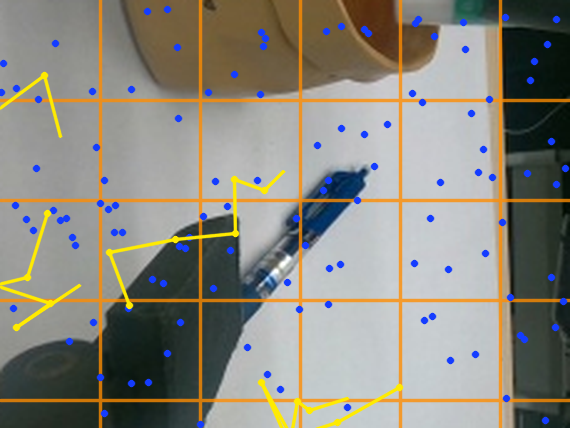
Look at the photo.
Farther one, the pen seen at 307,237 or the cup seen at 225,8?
The pen is farther.
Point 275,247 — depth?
About 21.4 cm.
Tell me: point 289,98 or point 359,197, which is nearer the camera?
Point 289,98 is nearer the lens.
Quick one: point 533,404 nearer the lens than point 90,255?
no
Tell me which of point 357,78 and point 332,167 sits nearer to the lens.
Point 357,78 is closer to the camera.
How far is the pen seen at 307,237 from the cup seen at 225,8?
My estimate is 10.3 cm.
